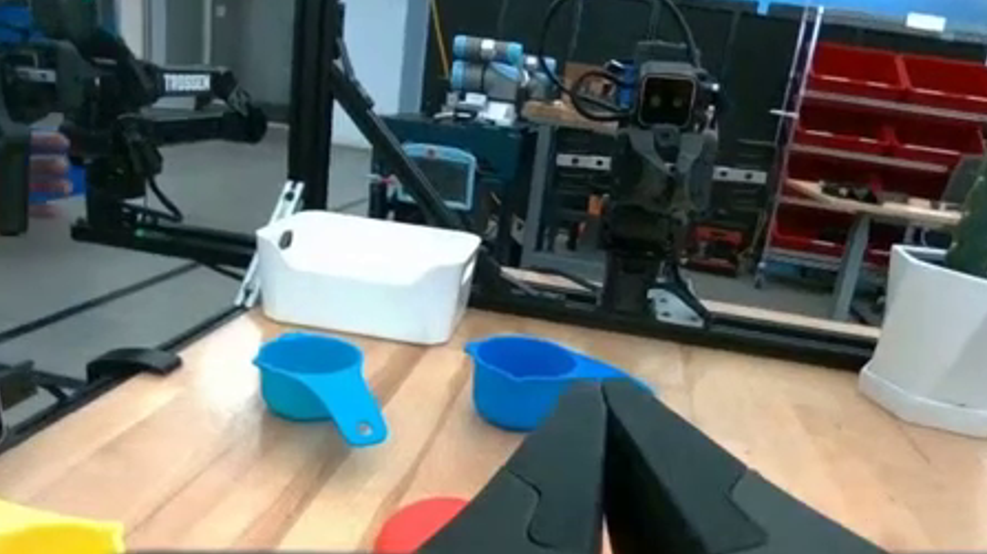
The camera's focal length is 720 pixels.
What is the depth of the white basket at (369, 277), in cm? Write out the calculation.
True size ≈ 18.9 cm
Edge pixels: (259, 261), (467, 291)
Size in pixels = sqrt((467 - 259)^2 + (291 - 261)^2) = 210 px
Distance from the camera = focal length * true size / size in pixels = 720 * 18.9 / 210 = 64.8 cm
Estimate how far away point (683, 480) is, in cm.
7.1
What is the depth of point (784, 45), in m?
3.832
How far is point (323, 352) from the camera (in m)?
0.522
